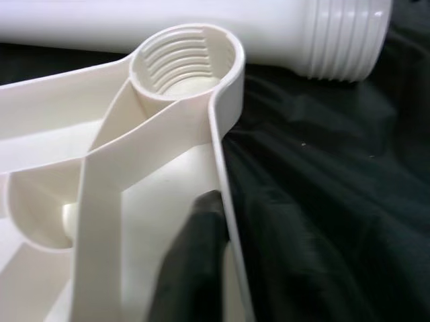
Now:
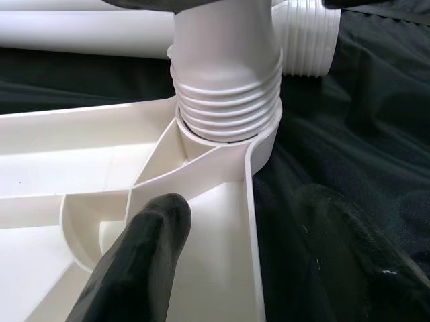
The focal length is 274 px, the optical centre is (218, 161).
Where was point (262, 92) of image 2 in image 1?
moved
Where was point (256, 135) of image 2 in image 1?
moved
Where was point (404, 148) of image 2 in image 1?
out of view
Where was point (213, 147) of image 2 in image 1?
moved
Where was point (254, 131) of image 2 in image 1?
moved
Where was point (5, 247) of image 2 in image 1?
out of view
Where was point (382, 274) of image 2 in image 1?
on the gripper
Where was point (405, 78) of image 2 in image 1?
out of view
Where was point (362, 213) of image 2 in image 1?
on the gripper
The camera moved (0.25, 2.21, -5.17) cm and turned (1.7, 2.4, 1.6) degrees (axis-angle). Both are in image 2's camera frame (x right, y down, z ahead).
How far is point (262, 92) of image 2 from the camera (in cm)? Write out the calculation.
Match in image 1: it moved, so can't triangulate
Estimated depth ~ 12.4 cm
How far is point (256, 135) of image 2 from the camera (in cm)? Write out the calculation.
Match in image 1: it moved, so can't triangulate
Estimated depth ~ 14.1 cm
